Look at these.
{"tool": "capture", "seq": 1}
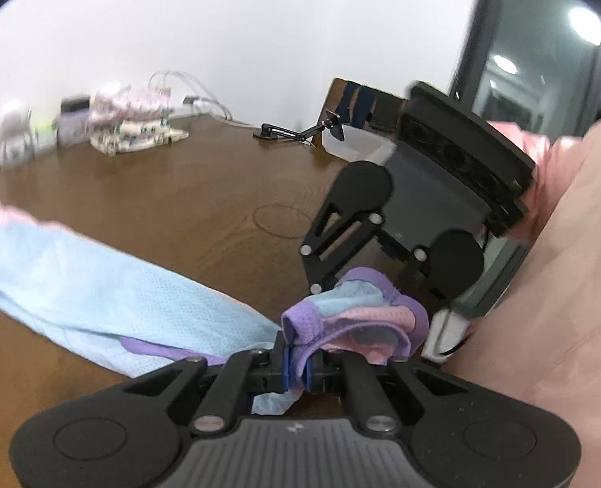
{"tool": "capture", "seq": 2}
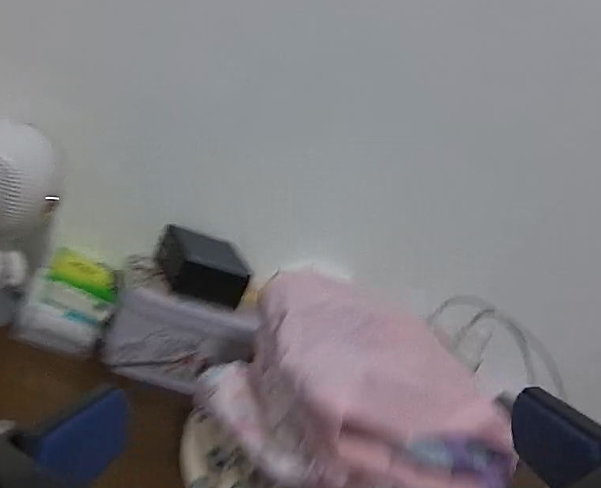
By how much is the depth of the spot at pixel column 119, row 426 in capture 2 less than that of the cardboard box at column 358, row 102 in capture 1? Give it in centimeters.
81 cm
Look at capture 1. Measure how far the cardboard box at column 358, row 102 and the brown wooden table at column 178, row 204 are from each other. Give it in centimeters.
around 85 cm
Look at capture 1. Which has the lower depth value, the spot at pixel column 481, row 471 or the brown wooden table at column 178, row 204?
the spot at pixel column 481, row 471
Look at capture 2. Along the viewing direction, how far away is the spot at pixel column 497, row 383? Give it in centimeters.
around 59 cm
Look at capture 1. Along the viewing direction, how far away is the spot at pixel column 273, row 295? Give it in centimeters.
around 26 cm
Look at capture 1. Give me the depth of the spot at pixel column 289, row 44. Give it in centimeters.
around 92 cm
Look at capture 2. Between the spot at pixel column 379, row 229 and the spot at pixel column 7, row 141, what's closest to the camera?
the spot at pixel column 7, row 141
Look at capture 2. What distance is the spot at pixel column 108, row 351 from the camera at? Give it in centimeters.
around 42 cm
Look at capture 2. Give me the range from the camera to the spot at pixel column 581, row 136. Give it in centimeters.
around 53 cm
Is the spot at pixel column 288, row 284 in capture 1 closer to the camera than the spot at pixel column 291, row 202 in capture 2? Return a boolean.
true
